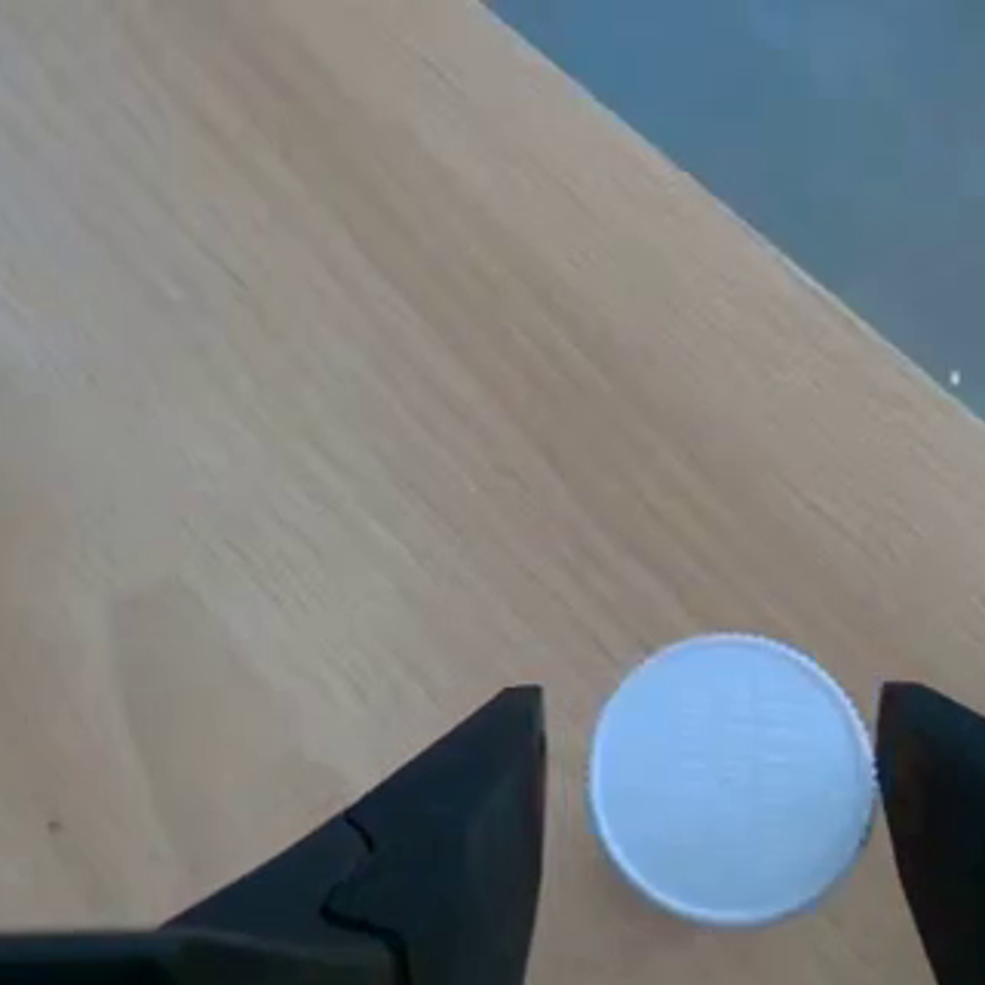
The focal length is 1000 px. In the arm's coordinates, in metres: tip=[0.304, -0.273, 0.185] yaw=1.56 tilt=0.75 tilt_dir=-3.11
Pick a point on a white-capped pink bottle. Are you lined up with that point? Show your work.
White-capped pink bottle: pixel (728, 777)
Where the gripper would land, going straight down: (730, 721)
Gap right in the picture ≈ -0.002 m
Gap up in the picture ≈ -0.009 m
Picture right, in the arm's axes = (cos(yaw), sin(yaw)) = (cos(1.56), sin(1.56)) = (0.011, 1.000)
Picture up, in the arm's axes = (-sin(yaw), cos(yaw)) = (-1.000, 0.011)
Move = gap right * picture right + gap up * picture up = -0.002 * (0.011, 1.000) + (-0.009) * (-1.000, 0.011) = (0.009, -0.002) m
New position = tip + move = (0.304, -0.273) + (0.009, -0.002) = (0.313, -0.275) m
Distance to move = sqrt(0.009^2 + (-0.002)^2) = 0.009 m
Lined up (within 0.02 m)? 0.009 < 0.02, so yes
